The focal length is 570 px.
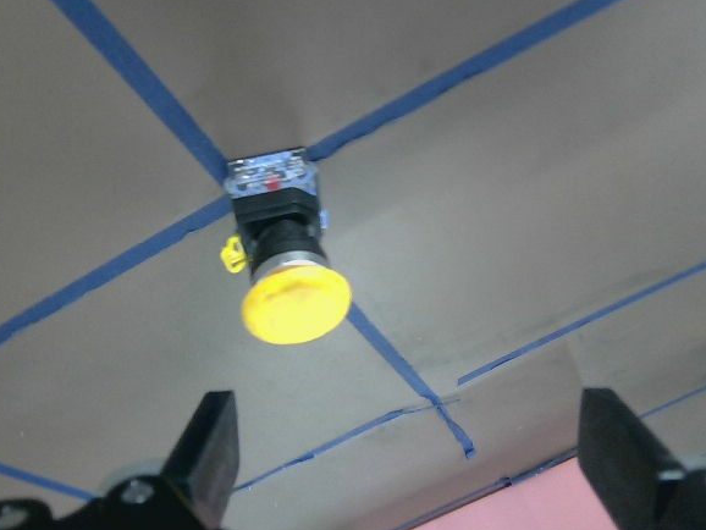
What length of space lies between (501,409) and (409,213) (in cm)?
26.9

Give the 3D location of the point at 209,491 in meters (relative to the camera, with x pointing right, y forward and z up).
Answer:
(-0.030, 0.122, -0.048)

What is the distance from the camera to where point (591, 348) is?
19.31 inches

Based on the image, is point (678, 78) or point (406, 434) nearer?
point (678, 78)

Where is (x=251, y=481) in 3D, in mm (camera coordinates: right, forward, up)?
(-84, 472, -178)

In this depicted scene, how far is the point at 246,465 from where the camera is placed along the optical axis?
1.486ft

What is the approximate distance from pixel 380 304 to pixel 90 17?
228 millimetres

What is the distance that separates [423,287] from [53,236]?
21.4 cm

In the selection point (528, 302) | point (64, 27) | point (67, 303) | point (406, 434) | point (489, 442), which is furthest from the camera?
point (489, 442)

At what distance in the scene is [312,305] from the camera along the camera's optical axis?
23.0 cm

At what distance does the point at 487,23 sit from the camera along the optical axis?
26.1 cm

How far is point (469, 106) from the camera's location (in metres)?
0.29

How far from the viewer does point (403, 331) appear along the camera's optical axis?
0.40m

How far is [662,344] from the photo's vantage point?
20.60 inches

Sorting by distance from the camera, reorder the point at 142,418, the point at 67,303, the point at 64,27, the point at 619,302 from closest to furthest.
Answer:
1. the point at 64,27
2. the point at 67,303
3. the point at 142,418
4. the point at 619,302

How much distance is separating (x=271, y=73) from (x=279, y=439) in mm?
291

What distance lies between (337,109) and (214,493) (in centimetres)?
19.1

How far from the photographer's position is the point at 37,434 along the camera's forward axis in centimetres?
35.9

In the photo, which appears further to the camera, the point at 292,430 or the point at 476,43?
the point at 292,430

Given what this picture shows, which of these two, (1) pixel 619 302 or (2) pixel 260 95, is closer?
(2) pixel 260 95

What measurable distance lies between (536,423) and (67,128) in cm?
48.3

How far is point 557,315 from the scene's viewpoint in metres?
0.44

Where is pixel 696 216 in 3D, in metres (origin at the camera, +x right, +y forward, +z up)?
(0.249, 0.407, 0.035)
